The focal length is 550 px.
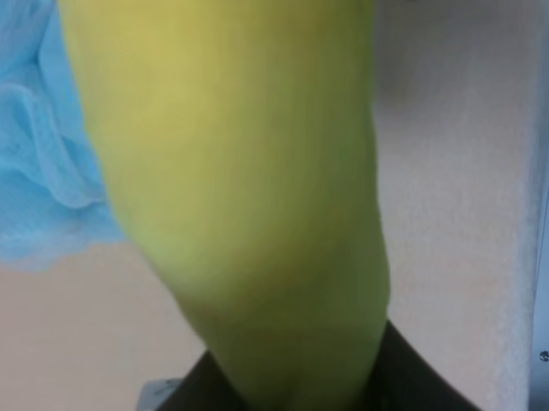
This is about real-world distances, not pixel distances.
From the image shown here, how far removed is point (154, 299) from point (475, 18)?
25.5 cm

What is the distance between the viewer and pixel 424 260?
33.6 cm

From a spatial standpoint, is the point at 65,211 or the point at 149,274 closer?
the point at 65,211

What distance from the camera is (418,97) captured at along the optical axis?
0.328 meters

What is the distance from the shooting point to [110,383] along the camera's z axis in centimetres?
33.7

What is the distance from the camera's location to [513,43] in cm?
32.6

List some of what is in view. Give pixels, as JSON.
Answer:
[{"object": "banana", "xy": [249, 185]}]

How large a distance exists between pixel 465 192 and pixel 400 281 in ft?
0.219

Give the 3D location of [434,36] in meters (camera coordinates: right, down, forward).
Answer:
(0.094, -0.100, 0.325)

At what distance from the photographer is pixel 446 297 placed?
0.338 meters

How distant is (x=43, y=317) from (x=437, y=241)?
0.243 m

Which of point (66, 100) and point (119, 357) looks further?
point (119, 357)

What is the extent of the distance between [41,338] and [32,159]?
164 millimetres

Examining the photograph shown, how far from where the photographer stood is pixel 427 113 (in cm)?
32.9

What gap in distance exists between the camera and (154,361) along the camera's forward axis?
337 mm

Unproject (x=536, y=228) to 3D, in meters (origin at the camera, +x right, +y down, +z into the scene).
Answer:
(0.160, 0.014, 0.338)

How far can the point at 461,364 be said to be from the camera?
13.46 inches
